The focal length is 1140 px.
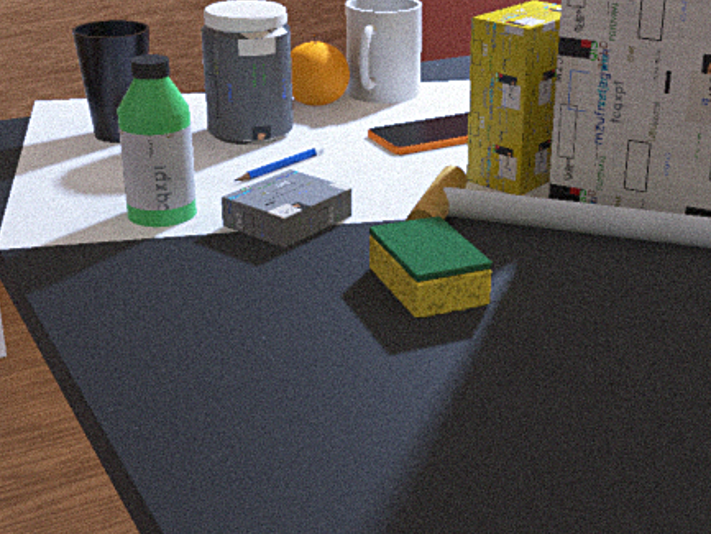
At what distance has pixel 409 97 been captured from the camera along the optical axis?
4.194 feet

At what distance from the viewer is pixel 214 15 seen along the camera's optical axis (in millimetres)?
1100

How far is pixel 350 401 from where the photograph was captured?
2.345 feet

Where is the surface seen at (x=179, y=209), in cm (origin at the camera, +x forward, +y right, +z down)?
(96.2, -14.6, -4.8)

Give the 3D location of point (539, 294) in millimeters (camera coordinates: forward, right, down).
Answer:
(843, 137, 21)

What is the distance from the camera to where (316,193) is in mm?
956

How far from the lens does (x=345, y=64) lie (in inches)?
48.81

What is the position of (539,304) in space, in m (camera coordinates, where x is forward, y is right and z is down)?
(0.829, 0.135, 0.028)

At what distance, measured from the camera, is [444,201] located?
95.3cm

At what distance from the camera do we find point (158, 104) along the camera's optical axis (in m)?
0.924

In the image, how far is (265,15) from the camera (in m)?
1.098

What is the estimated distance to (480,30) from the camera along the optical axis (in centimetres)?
98.5
